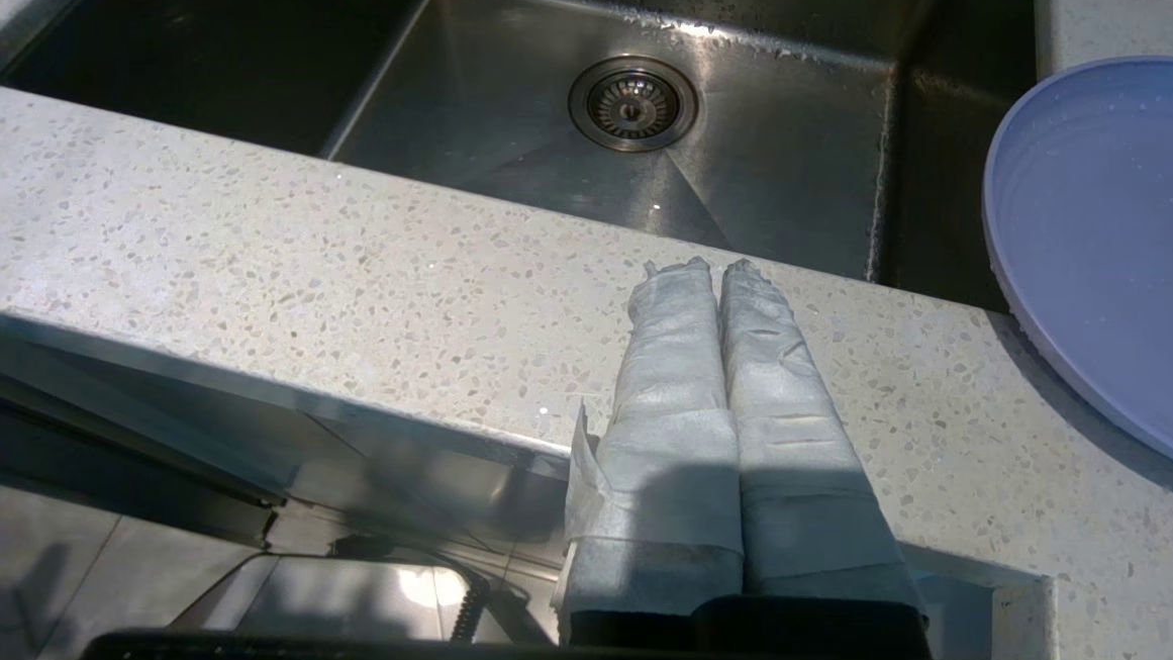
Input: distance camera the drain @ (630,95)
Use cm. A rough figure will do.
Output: 64
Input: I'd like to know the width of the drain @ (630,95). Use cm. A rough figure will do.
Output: 12
